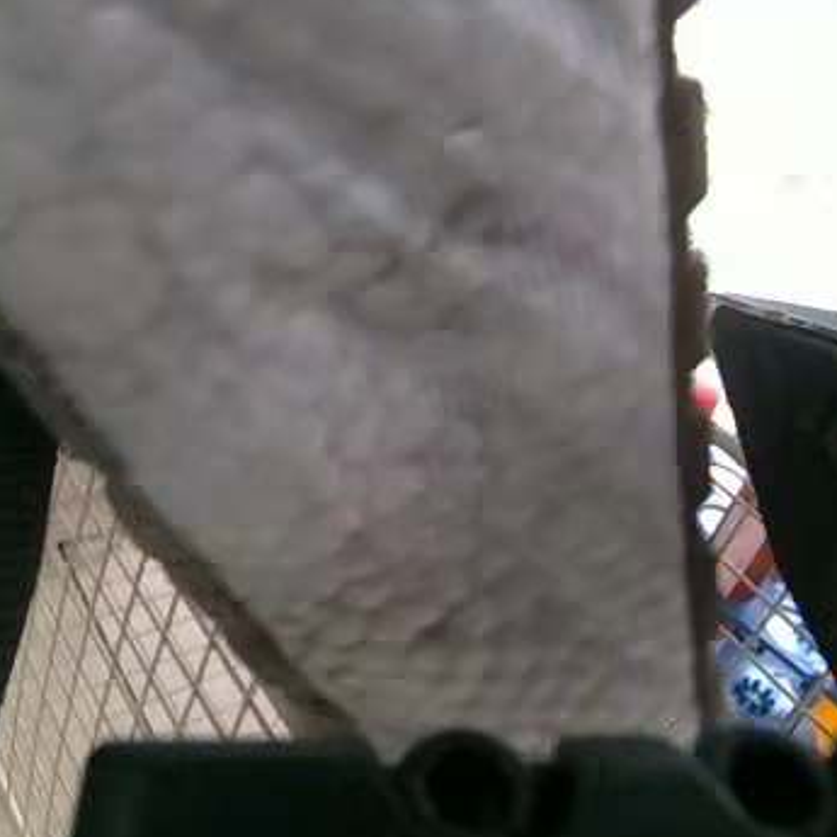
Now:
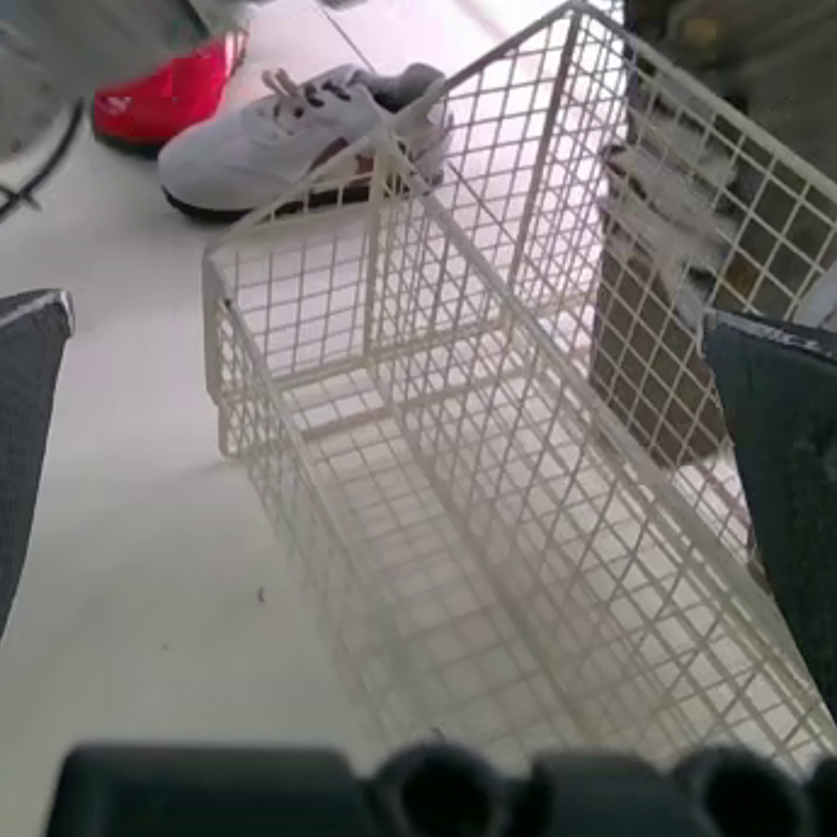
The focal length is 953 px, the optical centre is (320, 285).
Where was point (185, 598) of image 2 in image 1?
out of view
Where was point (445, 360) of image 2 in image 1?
out of view
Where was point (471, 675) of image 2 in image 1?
out of view
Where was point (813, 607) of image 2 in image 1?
on the gripper
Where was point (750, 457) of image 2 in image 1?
on the gripper
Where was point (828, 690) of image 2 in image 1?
on the gripper
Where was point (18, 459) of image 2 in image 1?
on the gripper
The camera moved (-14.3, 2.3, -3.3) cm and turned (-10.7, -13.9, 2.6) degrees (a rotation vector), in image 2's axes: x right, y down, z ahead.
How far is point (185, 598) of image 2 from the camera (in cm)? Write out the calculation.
Same point in image 1: out of view, so can't triangulate
Estimated depth ≈ 34.6 cm
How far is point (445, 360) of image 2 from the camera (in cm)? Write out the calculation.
Same point in image 1: out of view, so can't triangulate
Estimated depth ≈ 41.6 cm
